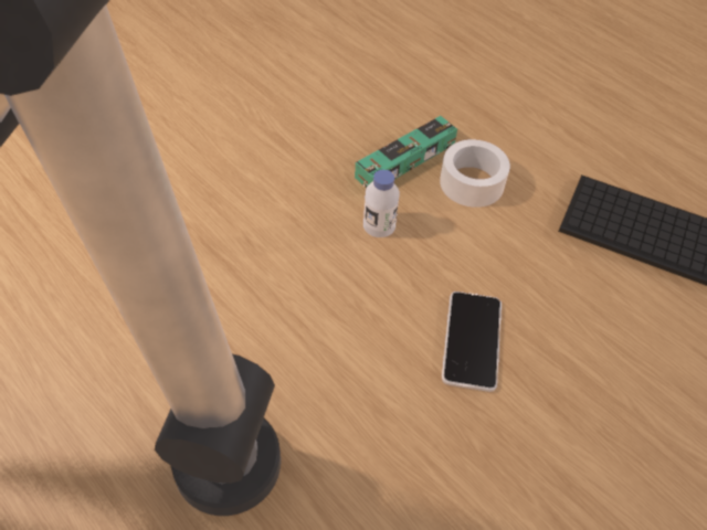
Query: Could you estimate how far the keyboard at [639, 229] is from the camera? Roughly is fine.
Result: 116 cm from the camera.
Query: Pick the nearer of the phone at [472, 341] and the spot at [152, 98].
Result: It looks like the phone at [472, 341] is nearer.
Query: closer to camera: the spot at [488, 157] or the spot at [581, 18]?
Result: It looks like the spot at [488, 157] is nearer.
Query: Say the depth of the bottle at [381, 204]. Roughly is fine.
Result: The camera is 109 cm from the bottle at [381, 204].
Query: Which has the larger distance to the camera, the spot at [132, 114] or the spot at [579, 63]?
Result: Farther: the spot at [579, 63]
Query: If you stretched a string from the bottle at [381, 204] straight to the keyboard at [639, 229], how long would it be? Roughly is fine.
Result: They're about 41 cm apart.
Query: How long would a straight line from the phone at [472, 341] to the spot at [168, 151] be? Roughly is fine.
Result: Straight line: 60 cm.
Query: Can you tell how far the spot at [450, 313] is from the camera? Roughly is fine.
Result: The spot at [450, 313] sits about 106 cm away.
